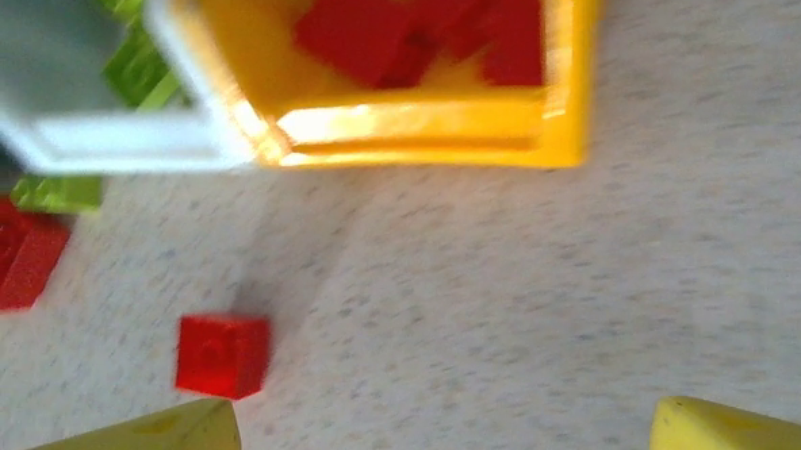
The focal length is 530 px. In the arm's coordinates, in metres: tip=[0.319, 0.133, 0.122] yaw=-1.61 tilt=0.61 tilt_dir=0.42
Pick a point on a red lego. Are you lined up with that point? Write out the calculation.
Red lego: at (223, 350)
Where the gripper would land if lowered vertically: (530, 343)
Error right in the image: about -0.121 m
Error up in the image: about -0.004 m
Image right, in the arm's axes = (cos(yaw), sin(yaw)) = (cos(-1.61), sin(-1.61)) = (-0.039, -0.999)
Image up, in the arm's axes = (-sin(yaw), cos(yaw)) = (0.999, -0.039)
Move = error right * image right + error up * image up = -0.121 * (-0.039, -0.999) + (-0.004) * (0.999, -0.039) = (0.001, 0.121) m
New position = tip + move = (0.319, 0.133) + (0.001, 0.121) = (0.320, 0.254) m
Distance to move = sqrt(0.001^2 + 0.121^2) = 0.121 m
Lined up (within 0.02 m)? 0.121 >= 0.02, so no
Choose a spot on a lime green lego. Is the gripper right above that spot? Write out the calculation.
Lime green lego: at (76, 195)
Where the gripper would land if lowered vertically: (530, 343)
Error right in the image: about -0.215 m
Error up in the image: about 0.067 m
Image right, in the arm's axes = (cos(yaw), sin(yaw)) = (cos(-1.61), sin(-1.61)) = (-0.039, -0.999)
Image up, in the arm's axes = (-sin(yaw), cos(yaw)) = (0.999, -0.039)
Move = error right * image right + error up * image up = -0.215 * (-0.039, -0.999) + 0.067 * (0.999, -0.039) = (0.075, 0.212) m
New position = tip + move = (0.319, 0.133) + (0.075, 0.212) = (0.394, 0.345) m
Distance to move = sqrt(0.075^2 + 0.212^2) = 0.225 m
Lined up (within 0.02 m)? 0.225 >= 0.02, so no
